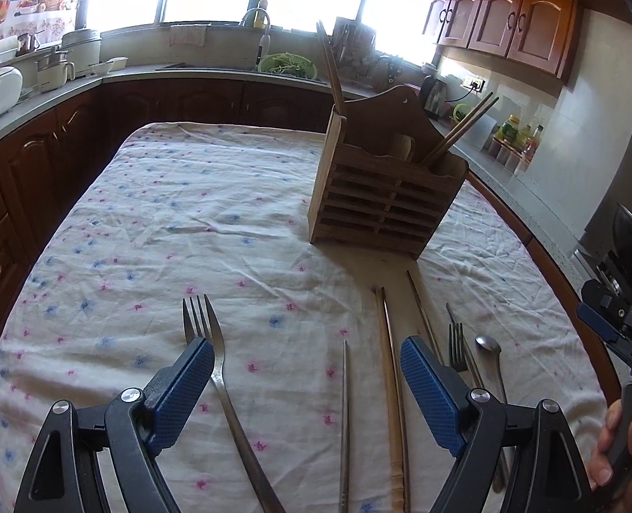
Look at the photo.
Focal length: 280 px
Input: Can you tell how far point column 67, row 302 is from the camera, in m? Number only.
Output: 0.164
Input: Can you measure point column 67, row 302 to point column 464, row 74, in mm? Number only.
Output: 2069
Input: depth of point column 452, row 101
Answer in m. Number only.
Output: 1.401
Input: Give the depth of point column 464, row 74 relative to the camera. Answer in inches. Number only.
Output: 52.1
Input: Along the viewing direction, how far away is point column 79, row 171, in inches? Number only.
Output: 32.7
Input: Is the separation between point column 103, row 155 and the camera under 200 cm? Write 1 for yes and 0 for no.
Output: 1
